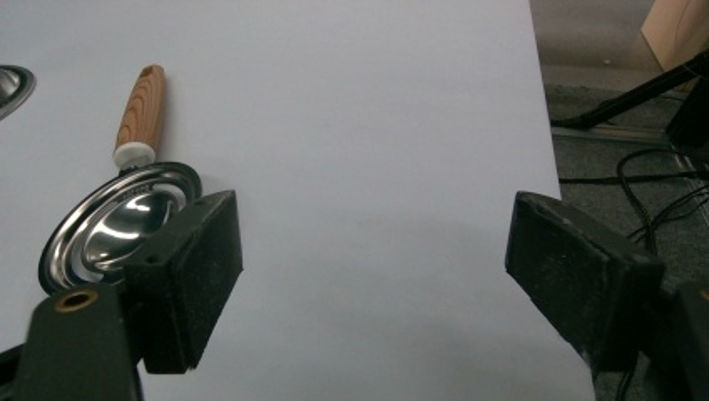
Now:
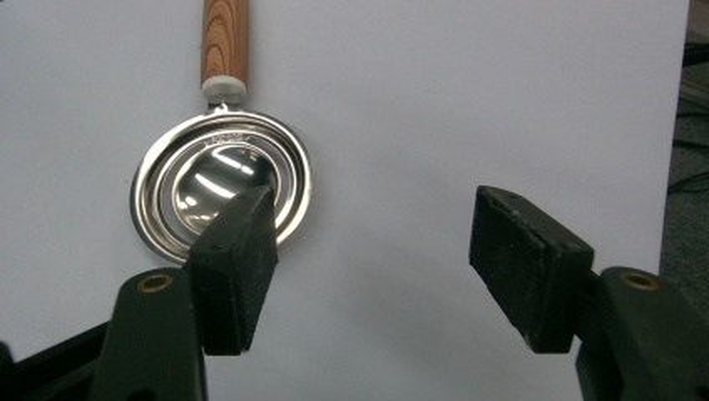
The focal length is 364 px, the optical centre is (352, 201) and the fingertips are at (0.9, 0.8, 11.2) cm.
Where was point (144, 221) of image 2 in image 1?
[56, 275]
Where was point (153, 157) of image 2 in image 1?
[68, 222]
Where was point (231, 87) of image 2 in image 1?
[140, 151]
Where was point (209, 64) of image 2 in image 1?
[120, 139]
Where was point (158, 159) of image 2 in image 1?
[72, 223]
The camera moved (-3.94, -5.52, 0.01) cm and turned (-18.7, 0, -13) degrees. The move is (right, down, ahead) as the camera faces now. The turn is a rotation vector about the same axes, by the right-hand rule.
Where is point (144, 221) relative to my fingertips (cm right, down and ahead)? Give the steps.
In image 1: (56, 275)
Lens distortion: small
Without the rotation = (56, 275) rotated by (18.7, 0, 13) degrees = (55, 86)
Disparity in y = 86 - 221 = -135 px
Pixels from centre = 86 - 201 = -115 px
Depth = (focal length * move down - pixels from centre * move ahead) / disparity = (364 * (-5.52) - (-115) * 0.01) / (-135) = (-2009.28 - (-1.15)) / (-135) = -2008.13 / (-135) = 14.9 cm
Right of the camera = (x - centre x) * depth / focal length = (144 - 352) * 14.9 / 364 = -8.5 cm
Down from the camera = (y - centre y) * depth / focal length = (221 - 201) * 14.9 / 364 = 0.8 cm
From the fingertips = (right, down, depth) - fingertips = (-8.5, 0.8, 14.9) - (0.9, 0.8, 11.2) = (-9.4, 0.0, 3.7) cm
Would the fingertips close on that exact spot? no
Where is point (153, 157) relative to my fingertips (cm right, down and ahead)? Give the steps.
In image 1: (68, 222)
Lens distortion: small
Without the rotation = (68, 222) rotated by (18.7, 0, 13) degrees = (66, 31)
Disparity in y = 31 - 157 = -126 px
Pixels from centre = 31 - 201 = -170 px
Depth = (focal length * move down - pixels from centre * move ahead) / disparity = (364 * (-5.52) - (-170) * 0.01) / (-126) = (-2009.28 - (-1.7)) / (-126) = -2007.58 / (-126) = 15.9 cm
Right of the camera ≈ -8.8 cm
Down from the camera ≈ -1.9 cm
From the fingertips = (right, down, depth) - fingertips = (-8.8, -1.9, 15.9) - (0.9, 0.8, 11.2) = (-9.7, -2.7, 4.7) cm
Would the fingertips close on that exact spot? no
